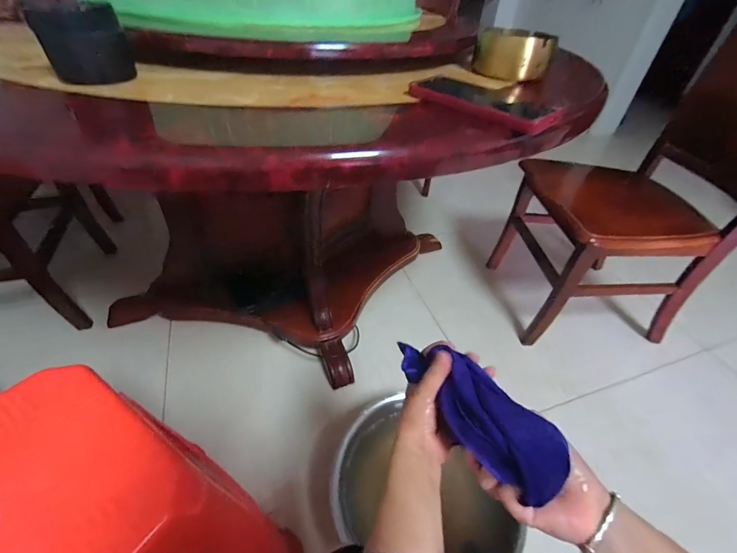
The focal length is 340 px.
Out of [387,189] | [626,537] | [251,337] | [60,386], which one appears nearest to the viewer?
[626,537]

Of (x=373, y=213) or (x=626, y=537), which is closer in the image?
(x=626, y=537)

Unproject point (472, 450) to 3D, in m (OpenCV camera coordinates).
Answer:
(0.097, 0.163, 0.320)

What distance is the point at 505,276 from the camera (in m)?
1.201

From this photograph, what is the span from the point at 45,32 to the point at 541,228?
111.1 cm

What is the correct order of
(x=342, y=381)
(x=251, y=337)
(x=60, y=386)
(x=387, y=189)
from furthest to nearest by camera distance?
(x=387, y=189) > (x=251, y=337) > (x=342, y=381) > (x=60, y=386)

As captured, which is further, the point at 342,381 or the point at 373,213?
the point at 373,213

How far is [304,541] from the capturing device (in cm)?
66.0

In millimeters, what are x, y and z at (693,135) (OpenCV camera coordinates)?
(839, -365, 883)

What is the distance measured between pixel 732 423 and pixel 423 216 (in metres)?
1.160

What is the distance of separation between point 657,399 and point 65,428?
1307mm

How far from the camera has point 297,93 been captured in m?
0.391

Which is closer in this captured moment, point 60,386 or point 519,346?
point 60,386

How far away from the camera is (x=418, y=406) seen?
14.35 inches

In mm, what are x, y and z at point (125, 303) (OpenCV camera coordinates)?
(-688, 77, 969)

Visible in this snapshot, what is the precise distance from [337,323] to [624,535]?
767 mm

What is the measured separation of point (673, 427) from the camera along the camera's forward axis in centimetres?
96.4

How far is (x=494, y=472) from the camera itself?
0.307 metres

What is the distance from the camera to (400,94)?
415 mm

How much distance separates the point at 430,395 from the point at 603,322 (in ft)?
3.337

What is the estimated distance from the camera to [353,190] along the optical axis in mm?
1014

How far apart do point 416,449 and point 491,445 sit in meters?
0.078

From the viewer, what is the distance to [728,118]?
0.771 meters
